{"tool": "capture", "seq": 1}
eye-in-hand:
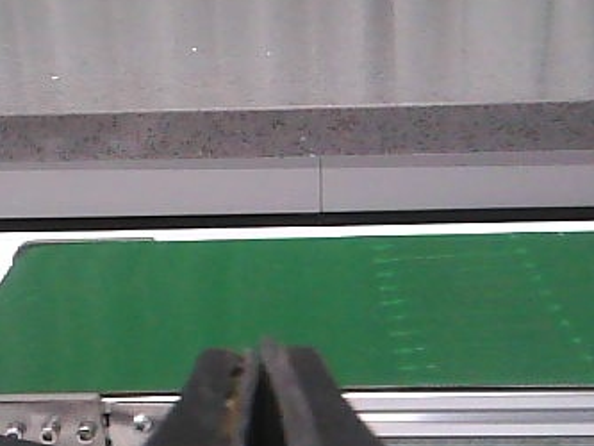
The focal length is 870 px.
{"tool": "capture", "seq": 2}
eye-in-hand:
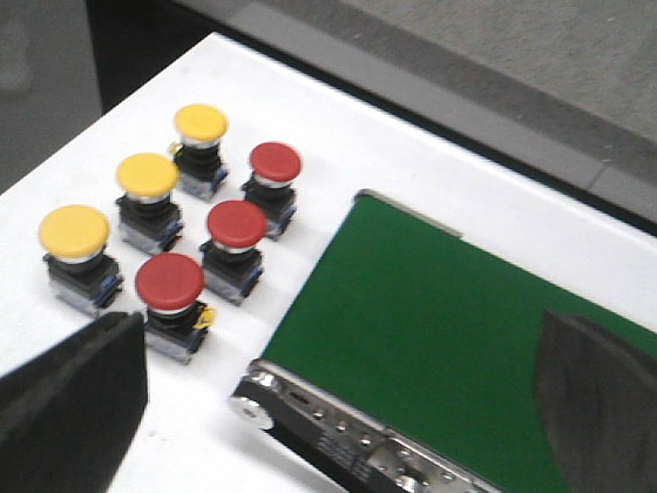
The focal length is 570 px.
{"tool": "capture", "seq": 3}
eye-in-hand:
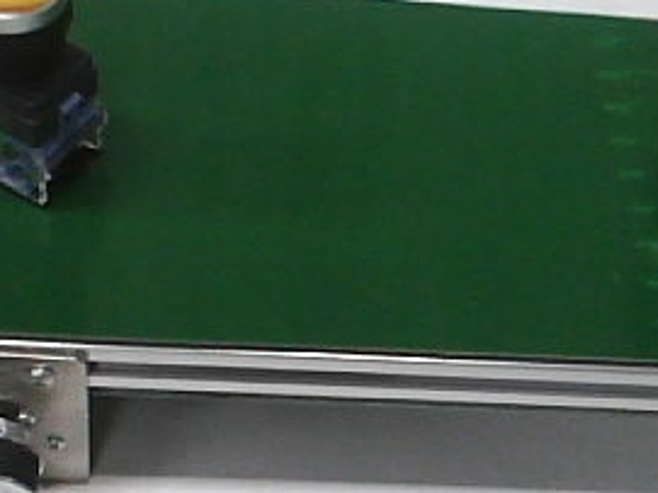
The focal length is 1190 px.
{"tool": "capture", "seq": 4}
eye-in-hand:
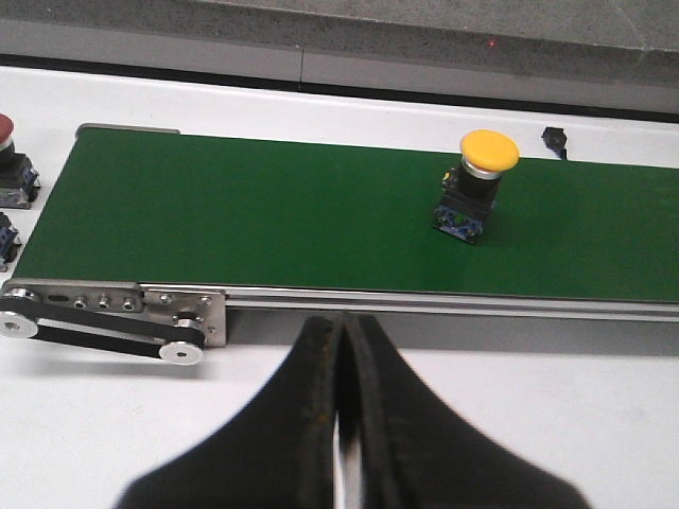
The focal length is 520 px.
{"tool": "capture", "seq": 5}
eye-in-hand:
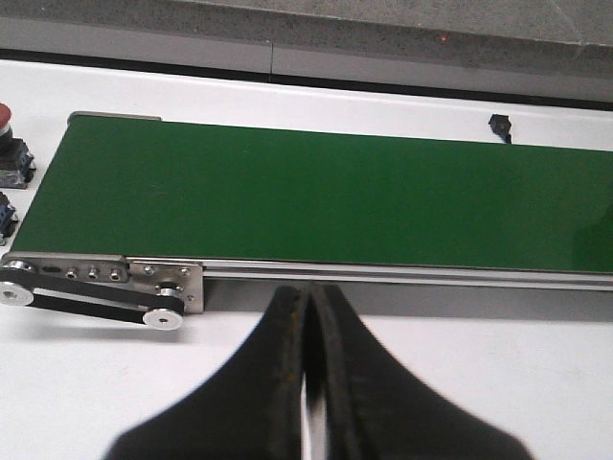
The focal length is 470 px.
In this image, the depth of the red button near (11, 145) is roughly 416 mm.
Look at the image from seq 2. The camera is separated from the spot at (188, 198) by 461 mm.
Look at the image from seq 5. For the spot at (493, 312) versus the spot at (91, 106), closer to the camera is the spot at (493, 312).
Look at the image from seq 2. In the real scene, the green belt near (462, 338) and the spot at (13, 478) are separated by 313 mm, point to point.
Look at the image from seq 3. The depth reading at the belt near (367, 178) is 361 mm.
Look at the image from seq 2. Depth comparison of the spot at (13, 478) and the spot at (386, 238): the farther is the spot at (386, 238).
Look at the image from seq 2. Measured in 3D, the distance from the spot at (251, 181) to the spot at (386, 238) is 112 mm.
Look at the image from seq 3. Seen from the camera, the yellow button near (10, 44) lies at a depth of 301 mm.
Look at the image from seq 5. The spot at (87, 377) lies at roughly 332 mm from the camera.
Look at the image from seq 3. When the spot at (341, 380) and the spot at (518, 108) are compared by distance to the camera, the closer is the spot at (341, 380).
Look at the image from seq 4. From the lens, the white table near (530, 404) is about 375 mm away.
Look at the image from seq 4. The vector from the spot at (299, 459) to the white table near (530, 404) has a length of 357 mm.
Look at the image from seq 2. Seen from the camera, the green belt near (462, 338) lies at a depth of 354 mm.
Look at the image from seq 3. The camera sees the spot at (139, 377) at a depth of 322 mm.
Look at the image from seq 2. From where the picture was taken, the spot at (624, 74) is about 523 mm away.
